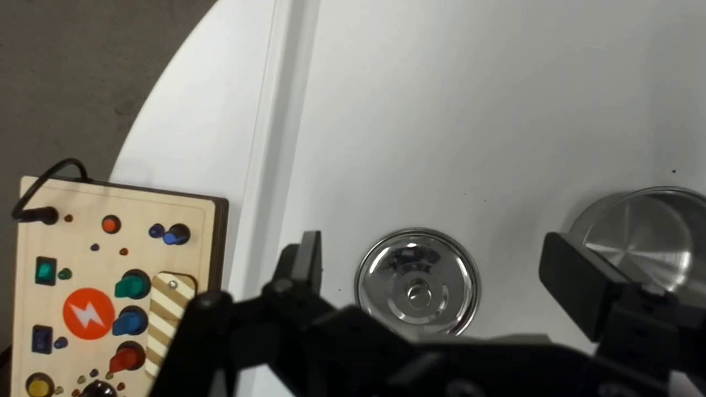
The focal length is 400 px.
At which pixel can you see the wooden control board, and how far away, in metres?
(111, 259), 0.310 metres

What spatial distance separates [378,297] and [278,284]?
20.8 cm

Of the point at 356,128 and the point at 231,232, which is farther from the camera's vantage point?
the point at 231,232

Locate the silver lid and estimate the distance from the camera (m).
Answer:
(417, 279), 0.308 m

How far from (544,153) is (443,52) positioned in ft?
0.340

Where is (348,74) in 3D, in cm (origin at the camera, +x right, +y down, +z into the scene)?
(-0.4, -9.4, 30.2)

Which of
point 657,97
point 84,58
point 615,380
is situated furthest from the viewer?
point 84,58

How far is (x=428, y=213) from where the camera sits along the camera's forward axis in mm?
305

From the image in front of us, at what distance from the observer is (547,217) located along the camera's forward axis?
0.298m

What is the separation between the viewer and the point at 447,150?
0.983 ft

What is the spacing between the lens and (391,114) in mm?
301

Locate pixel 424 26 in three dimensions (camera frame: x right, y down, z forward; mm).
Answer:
(52, -126, 294)

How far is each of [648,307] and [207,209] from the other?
267 millimetres

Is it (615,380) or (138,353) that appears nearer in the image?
(615,380)

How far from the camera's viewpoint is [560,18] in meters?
0.286

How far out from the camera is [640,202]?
28.4 centimetres

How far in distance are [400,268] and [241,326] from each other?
8.39 inches

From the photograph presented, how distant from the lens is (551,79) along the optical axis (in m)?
0.290

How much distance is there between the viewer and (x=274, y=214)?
314 mm
